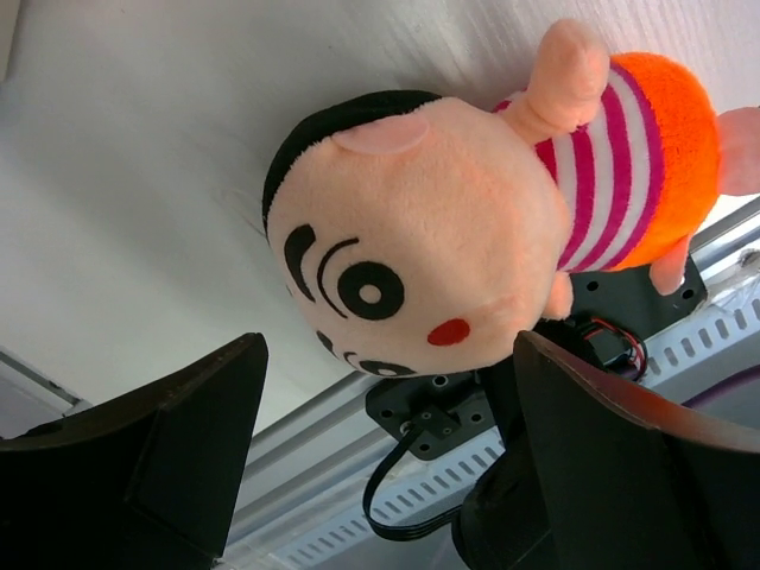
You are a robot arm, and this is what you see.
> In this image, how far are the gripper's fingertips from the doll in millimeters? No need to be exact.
42 mm
